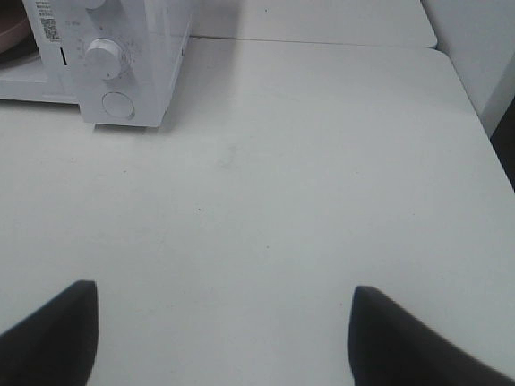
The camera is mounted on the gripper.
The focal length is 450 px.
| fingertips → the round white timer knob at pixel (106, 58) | 15.3 in. |
